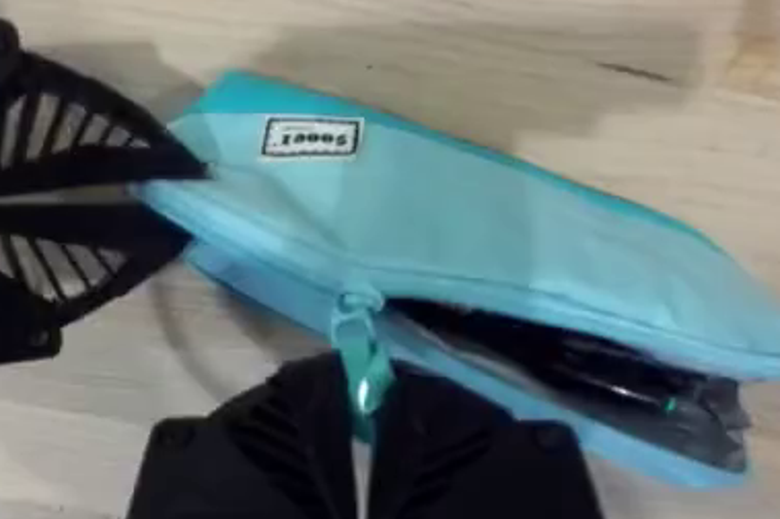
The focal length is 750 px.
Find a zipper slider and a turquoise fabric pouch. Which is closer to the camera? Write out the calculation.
Zipper slider: at (363, 357), depth ≈ 19.2 cm
Turquoise fabric pouch: at (468, 266), depth ≈ 21.4 cm
Depths: 19.2 < 21.4
Closer to the camera: zipper slider
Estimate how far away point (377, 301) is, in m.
0.212
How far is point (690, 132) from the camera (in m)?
0.296
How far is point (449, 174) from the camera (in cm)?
24.8
